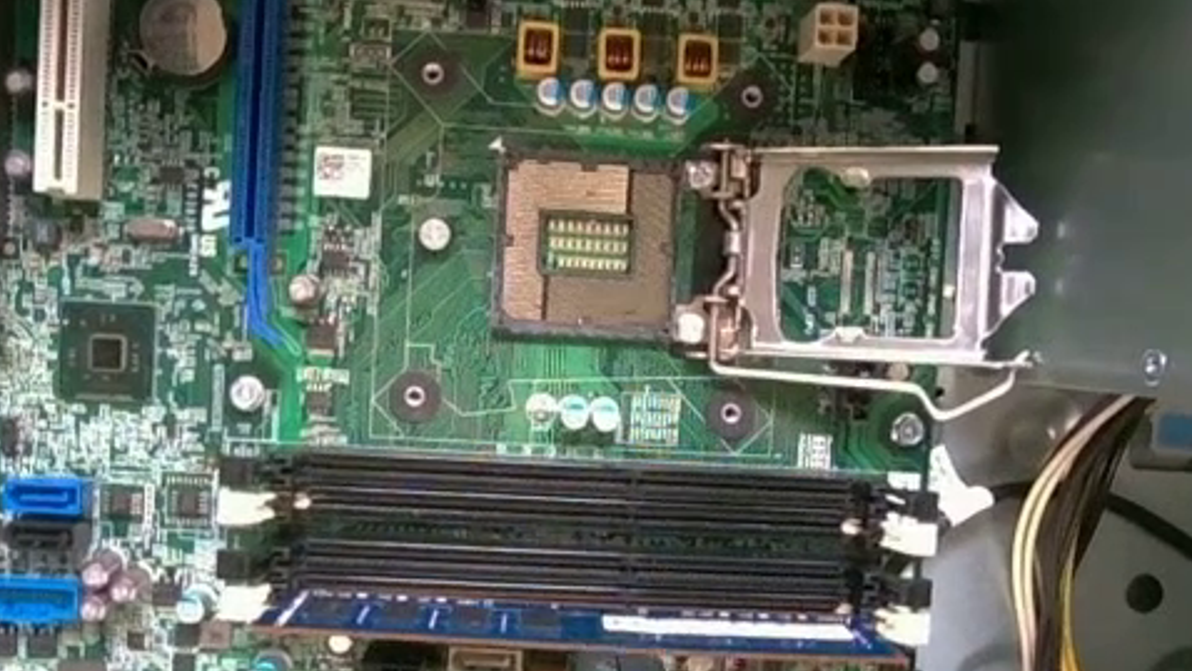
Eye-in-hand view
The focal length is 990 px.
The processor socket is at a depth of 231 mm.
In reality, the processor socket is 40 mm wide.
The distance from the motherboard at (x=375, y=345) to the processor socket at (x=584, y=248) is 54 mm.
